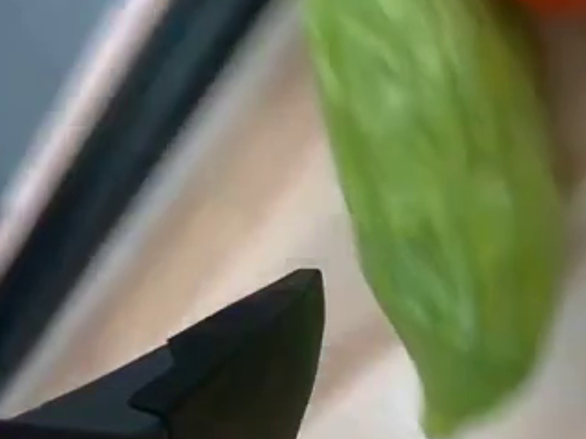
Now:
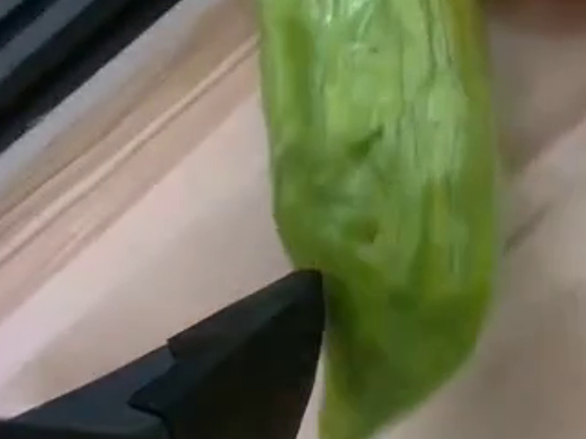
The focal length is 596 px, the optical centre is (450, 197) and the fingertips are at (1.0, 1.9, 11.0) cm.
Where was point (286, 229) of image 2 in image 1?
[373, 287]
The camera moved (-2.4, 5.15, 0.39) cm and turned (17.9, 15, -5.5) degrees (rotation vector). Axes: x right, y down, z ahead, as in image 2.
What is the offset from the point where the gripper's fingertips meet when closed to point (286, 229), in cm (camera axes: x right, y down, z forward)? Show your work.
Same point in image 1: (373, 287)
Lens distortion: small
Corrected for the turn = (373, 287) rotated by (-17.9, -15, 5.5) degrees = (165, 493)
Shift in y = 493 − 229 = 264 px
Pixels from centre = 493 − 197 = 296 px
Depth = (focal length × move down − pixels from centre × move ahead) / shift = (596 × 5.15 − 296 × 0.39) / 264 = (3069.4 − 115.44) / 264 = 2953.96 / 264 = 11.2 cm
Right of the camera = (x − centre x) × depth / focal length = (286 − 450) × 11.2 / 596 = -3.1 cm
Down from the camera = (y − centre y) × depth / focal length = (229 − 197) × 11.2 / 596 = 0.6 cm
Offset = (right, down, depth) − fingertips = (-3.1, 0.6, 11.2) − (1.0, 1.9, 11.0) = (-4.1, -1.3, 0.2) cm
If I closed now, would that point be between the fingertips? maybe
